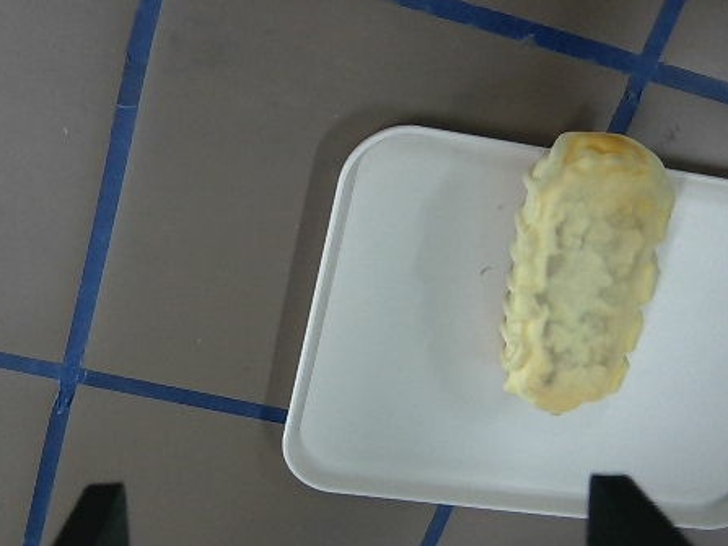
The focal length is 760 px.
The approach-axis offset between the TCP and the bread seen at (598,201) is 184 millimeters.
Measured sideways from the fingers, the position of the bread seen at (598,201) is 122 millimeters to the right.
